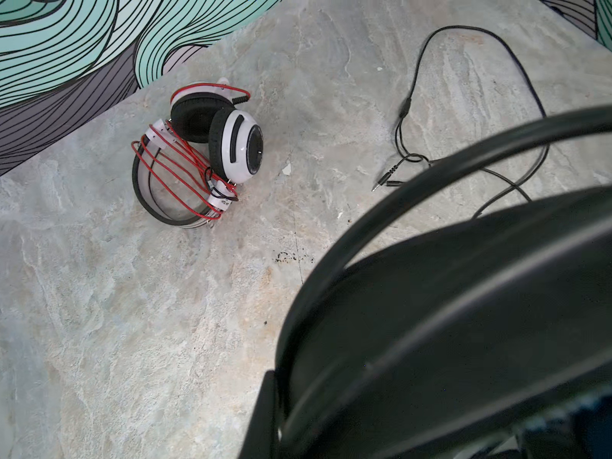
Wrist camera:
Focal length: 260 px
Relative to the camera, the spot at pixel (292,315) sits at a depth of 8.0 cm.
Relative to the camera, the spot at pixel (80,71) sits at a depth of 42.3 cm.
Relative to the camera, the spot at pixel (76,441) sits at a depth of 31.6 cm.
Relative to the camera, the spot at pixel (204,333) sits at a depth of 35.7 cm.
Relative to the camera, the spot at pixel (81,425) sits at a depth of 32.2 cm.
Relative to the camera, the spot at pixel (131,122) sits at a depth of 45.9 cm.
